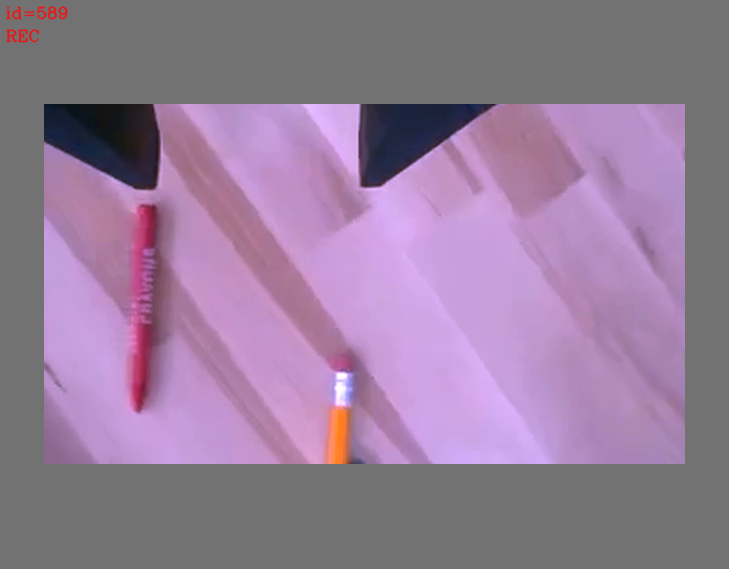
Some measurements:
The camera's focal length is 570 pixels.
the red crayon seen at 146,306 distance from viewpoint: 23.2 cm
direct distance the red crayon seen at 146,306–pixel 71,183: 6.2 cm
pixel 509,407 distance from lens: 26.4 cm
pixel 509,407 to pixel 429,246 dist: 8.1 cm
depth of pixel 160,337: 23.6 cm
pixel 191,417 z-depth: 23.9 cm
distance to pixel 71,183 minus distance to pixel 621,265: -4.4 cm
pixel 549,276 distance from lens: 26.7 cm
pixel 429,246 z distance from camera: 25.7 cm
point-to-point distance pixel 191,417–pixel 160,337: 3.7 cm
